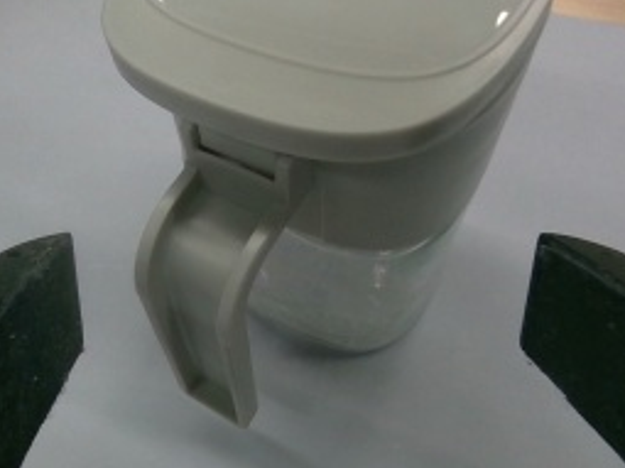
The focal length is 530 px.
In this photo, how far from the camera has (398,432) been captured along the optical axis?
0.162m

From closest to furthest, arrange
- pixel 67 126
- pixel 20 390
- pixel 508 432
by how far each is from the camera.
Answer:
pixel 20 390, pixel 508 432, pixel 67 126

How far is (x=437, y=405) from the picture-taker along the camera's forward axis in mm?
166

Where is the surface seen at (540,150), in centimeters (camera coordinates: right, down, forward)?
(8.9, -3.3, 21.9)

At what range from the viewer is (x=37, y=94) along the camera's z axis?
0.243m

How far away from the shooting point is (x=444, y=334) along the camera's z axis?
0.584 feet

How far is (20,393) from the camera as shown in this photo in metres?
0.070

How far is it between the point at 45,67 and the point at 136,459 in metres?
0.197

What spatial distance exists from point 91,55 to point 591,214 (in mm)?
234

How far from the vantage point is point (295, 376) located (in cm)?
17.1

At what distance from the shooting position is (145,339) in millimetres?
177

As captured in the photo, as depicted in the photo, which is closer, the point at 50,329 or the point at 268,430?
the point at 50,329

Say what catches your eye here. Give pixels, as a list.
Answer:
- jug [354,123]

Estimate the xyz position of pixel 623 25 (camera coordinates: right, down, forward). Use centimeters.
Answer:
(14.3, -9.7, 26.1)

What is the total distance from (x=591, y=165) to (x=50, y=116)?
9.07 inches

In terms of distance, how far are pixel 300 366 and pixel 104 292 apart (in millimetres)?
76

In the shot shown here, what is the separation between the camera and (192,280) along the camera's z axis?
0.360ft

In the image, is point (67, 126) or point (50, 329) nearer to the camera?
point (50, 329)
